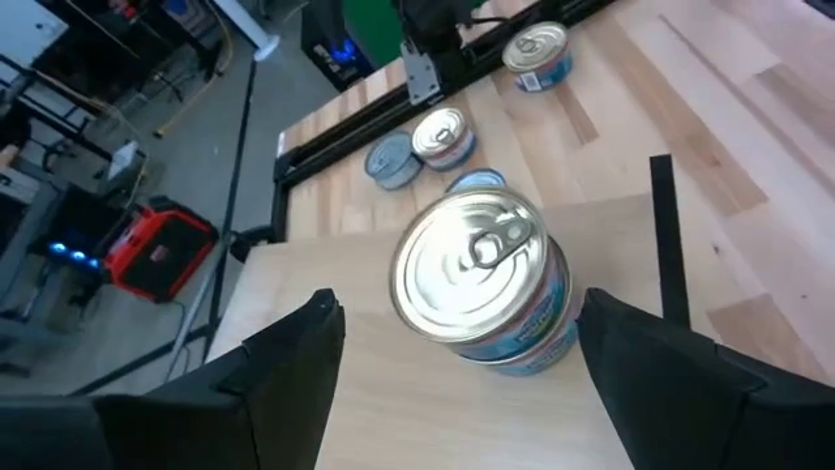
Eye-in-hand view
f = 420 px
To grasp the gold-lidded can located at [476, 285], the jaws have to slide right.
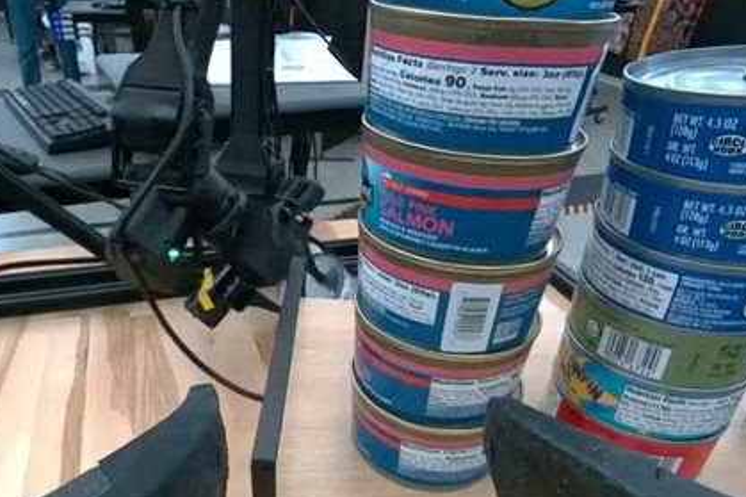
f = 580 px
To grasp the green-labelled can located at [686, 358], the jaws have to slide right.
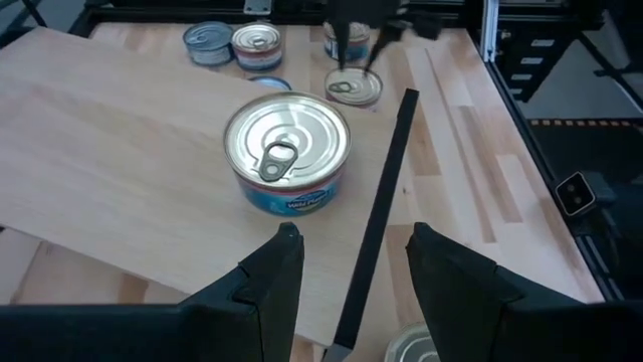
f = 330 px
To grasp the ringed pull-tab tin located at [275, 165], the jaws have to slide left.
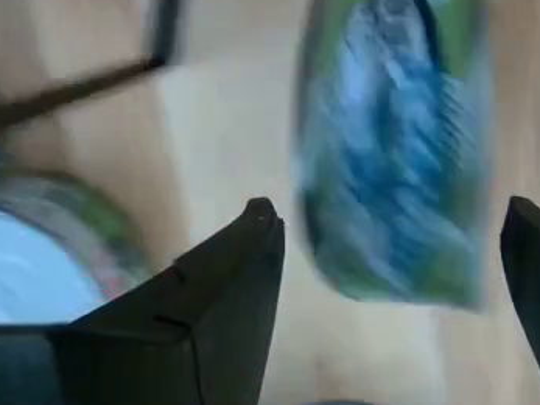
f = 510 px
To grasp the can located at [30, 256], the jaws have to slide left.
